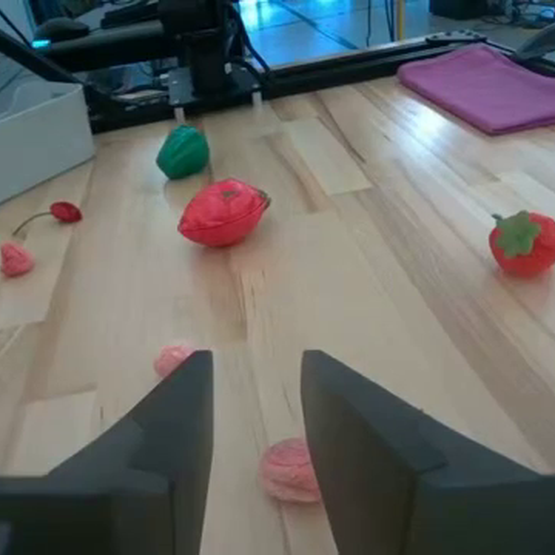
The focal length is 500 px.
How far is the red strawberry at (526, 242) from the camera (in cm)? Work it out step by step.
Actual span ≈ 3.9 cm
Endpoints: (526, 211), (526, 276)
Apparent span = 276 − 211 = 65 px
Distance from the camera = focal length × actual span / apparent span = 500 × 3.9 / 65 = 30.0 cm
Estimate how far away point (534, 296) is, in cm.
29.4
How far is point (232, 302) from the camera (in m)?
0.339
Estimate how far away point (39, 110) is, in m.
0.545
